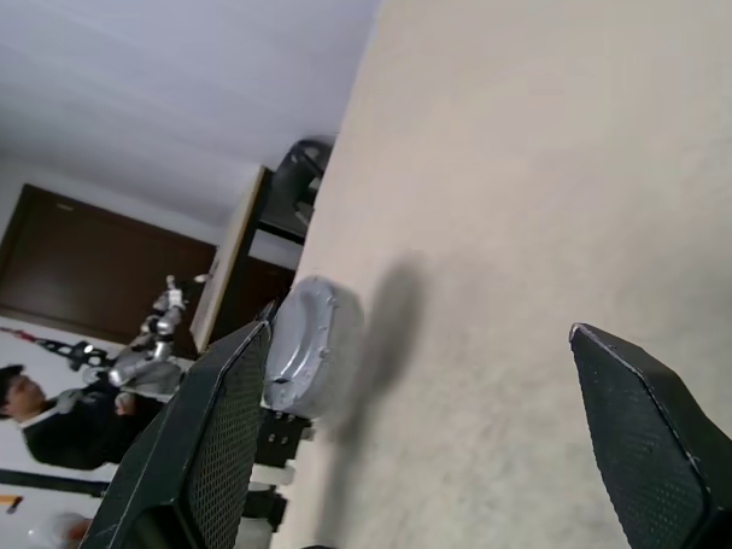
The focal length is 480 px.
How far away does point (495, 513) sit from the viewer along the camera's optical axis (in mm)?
209

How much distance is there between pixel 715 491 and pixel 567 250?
0.17m

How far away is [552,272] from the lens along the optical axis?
22.6 cm

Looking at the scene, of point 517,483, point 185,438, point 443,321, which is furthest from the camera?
point 443,321

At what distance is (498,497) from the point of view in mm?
211

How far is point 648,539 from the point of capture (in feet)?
0.23

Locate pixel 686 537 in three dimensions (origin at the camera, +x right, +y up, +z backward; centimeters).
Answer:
(4.3, -3.5, -6.4)

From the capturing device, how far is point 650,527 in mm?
71

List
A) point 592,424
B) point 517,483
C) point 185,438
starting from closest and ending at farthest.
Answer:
1. point 185,438
2. point 592,424
3. point 517,483

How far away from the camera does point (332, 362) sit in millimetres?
301

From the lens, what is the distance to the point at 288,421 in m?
0.33

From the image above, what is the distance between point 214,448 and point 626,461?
6.7cm

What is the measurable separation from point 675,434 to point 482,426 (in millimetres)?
173

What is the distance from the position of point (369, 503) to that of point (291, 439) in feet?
0.23

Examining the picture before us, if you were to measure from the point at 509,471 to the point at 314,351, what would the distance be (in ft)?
0.46

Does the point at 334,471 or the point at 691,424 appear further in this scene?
the point at 334,471

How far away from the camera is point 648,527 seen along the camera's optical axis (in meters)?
0.07

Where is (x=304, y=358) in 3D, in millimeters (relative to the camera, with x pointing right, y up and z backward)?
(-40, -54, -306)

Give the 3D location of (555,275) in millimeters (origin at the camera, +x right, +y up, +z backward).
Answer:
(89, -1, -223)

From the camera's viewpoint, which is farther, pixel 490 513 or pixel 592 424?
pixel 490 513

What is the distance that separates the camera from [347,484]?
333 mm

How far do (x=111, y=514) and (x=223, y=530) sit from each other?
0.062 feet
